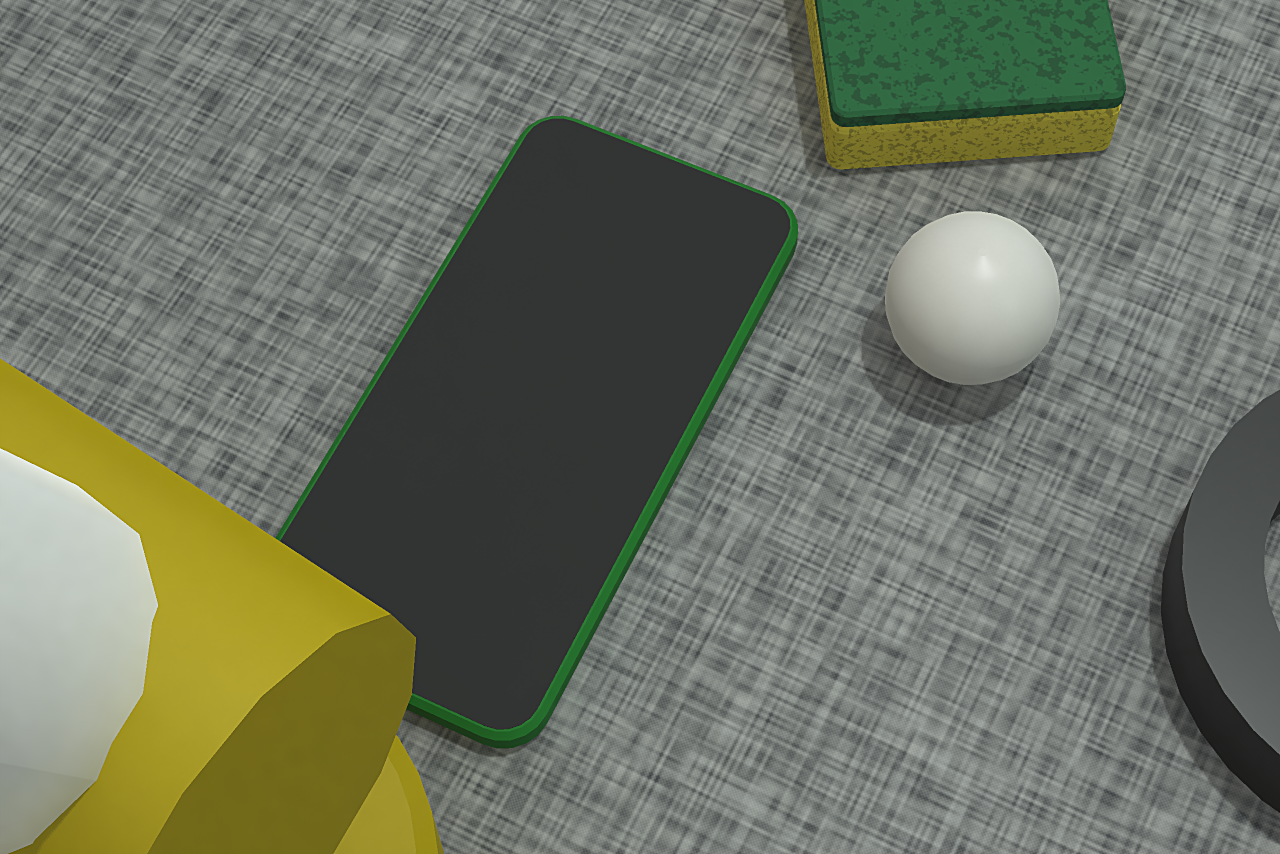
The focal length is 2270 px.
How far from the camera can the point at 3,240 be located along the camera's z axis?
557 millimetres

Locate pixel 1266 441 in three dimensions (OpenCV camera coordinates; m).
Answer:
(0.138, 0.003, 0.500)

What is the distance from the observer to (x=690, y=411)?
0.52 m

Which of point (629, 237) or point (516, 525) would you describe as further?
point (629, 237)

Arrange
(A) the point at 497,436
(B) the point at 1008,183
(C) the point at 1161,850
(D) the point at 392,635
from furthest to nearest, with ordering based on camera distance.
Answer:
(B) the point at 1008,183, (A) the point at 497,436, (C) the point at 1161,850, (D) the point at 392,635

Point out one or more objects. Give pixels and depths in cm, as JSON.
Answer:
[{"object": "phone", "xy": [540, 414], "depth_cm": 52.3}]

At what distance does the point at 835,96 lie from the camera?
543 mm

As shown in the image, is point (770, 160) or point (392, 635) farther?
point (770, 160)

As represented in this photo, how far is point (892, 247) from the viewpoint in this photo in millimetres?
553

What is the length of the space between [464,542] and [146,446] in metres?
0.08

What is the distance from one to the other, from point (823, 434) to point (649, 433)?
41 mm

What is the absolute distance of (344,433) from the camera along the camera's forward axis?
1.712 feet

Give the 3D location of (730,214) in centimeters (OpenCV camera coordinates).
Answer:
(2.2, -5.1, 54.8)

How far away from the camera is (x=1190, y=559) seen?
487 millimetres

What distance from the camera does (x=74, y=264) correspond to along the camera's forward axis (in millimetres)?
554

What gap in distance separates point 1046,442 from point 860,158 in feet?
0.28

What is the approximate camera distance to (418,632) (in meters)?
0.50

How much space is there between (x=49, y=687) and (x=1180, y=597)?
27.5cm
